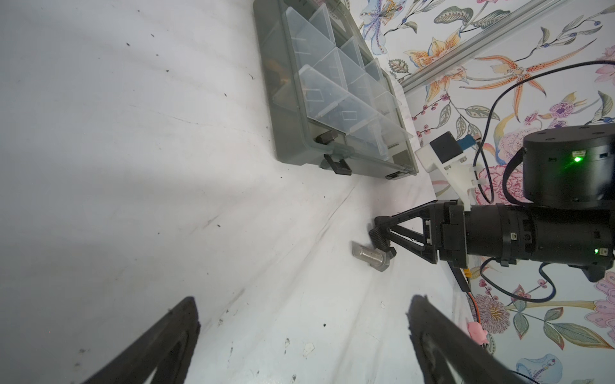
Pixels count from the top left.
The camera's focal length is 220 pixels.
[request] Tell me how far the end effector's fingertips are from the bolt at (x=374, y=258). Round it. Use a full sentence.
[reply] The straight-line distance between the gripper tips and the bolt at (x=374, y=258) is 8 inches.
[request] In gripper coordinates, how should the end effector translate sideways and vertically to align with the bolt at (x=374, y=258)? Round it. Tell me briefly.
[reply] Go 3 inches to the right and 4 inches down.
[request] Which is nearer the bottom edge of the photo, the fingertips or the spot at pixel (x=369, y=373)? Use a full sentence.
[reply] The spot at pixel (x=369, y=373) is closer to the bottom edge than the fingertips.
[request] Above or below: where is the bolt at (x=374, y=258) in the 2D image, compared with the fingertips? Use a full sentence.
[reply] The bolt at (x=374, y=258) appears above the fingertips in the 2D image.
